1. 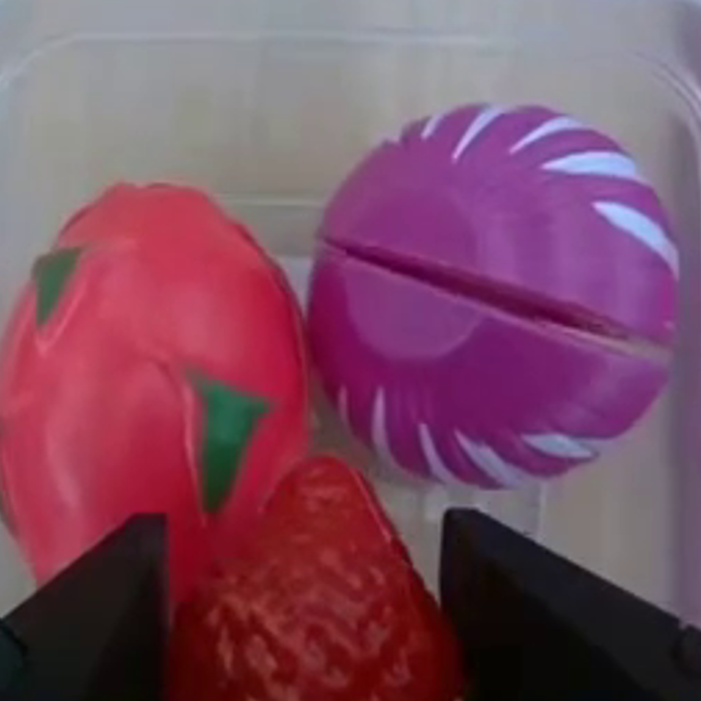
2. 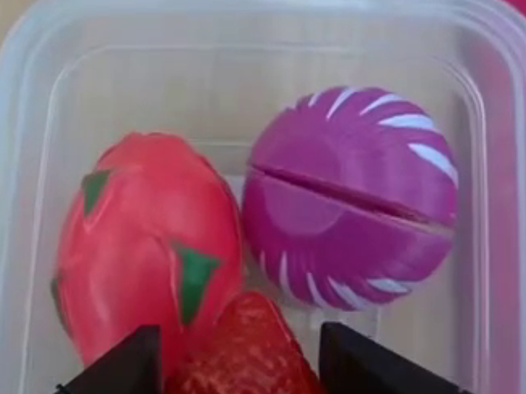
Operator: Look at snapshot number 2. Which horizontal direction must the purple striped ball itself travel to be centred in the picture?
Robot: Left.
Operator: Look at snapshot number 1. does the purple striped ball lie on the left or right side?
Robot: Right.
